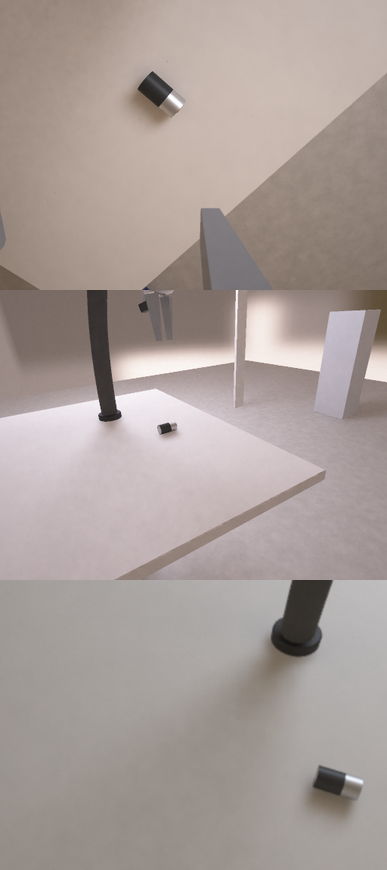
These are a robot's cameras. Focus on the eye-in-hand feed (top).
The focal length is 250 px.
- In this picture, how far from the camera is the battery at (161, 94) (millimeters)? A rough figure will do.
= 341
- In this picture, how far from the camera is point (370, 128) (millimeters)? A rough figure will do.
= 1160
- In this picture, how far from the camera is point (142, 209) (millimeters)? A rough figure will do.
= 434
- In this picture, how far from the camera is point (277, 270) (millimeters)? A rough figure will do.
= 1417
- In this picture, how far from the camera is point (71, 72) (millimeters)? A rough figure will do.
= 365
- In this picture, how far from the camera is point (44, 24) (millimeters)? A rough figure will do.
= 346
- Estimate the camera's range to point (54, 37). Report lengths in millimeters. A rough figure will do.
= 351
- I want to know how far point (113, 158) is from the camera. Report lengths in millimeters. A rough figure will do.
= 406
